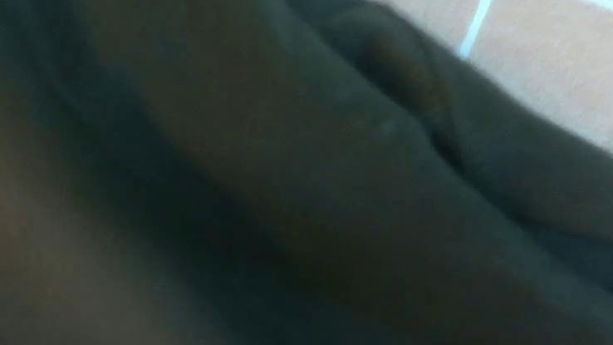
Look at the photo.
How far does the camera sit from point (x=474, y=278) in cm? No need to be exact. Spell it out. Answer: eighteen centimetres
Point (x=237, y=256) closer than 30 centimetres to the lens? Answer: yes
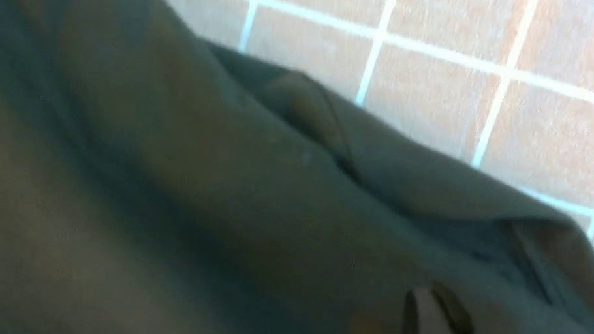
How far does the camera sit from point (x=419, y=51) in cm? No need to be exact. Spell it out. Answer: twenty-one centimetres
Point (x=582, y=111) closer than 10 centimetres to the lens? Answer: no
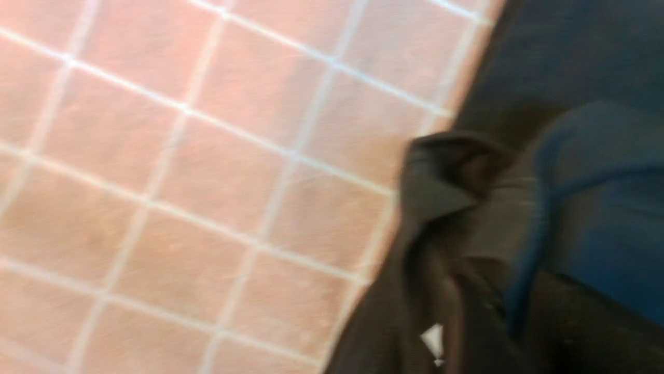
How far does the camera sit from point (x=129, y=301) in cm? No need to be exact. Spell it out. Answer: nineteen centimetres
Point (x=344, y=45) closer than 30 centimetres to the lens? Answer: yes
